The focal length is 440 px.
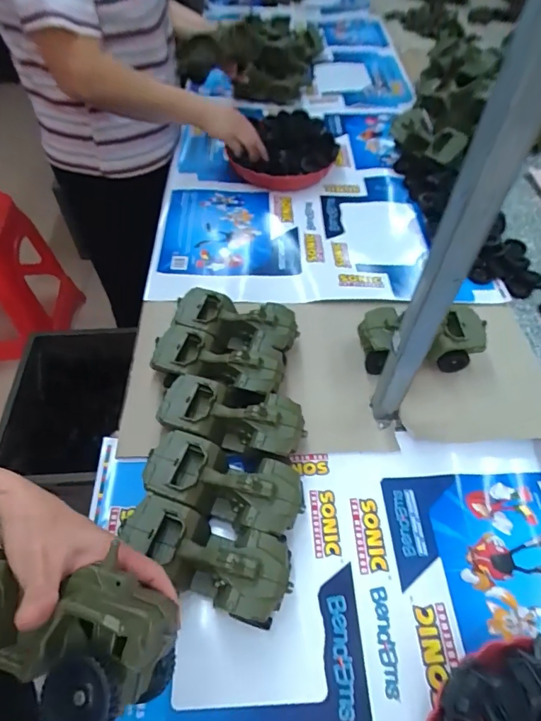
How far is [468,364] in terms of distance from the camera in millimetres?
655

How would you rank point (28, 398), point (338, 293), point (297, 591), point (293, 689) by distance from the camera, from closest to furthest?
1. point (293, 689)
2. point (297, 591)
3. point (338, 293)
4. point (28, 398)

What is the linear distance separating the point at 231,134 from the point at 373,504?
693mm

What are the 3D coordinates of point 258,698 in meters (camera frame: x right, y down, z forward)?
(-0.012, 0.332, 0.431)

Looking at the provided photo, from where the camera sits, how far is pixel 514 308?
29.62 inches

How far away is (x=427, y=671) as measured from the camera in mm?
445

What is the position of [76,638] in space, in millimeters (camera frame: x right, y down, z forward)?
(-118, 169, 268)

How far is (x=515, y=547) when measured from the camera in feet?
1.702

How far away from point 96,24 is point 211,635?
2.786 feet

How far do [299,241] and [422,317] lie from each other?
1.409 feet

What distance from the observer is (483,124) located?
30.8 centimetres

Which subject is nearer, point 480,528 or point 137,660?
point 137,660

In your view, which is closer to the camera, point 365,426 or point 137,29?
point 365,426

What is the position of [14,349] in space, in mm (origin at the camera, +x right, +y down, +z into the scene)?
(-771, -34, 1336)

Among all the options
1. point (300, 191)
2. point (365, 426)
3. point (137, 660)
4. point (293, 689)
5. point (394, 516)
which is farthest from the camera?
point (300, 191)

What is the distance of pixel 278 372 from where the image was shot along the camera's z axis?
594mm

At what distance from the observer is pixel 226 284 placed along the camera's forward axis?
79.4 centimetres

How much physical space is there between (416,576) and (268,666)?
0.187m

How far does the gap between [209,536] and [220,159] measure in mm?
801

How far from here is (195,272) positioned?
79.7cm

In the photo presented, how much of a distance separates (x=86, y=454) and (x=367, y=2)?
6.743ft

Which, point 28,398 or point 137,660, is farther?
point 28,398

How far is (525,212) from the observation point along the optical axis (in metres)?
0.920
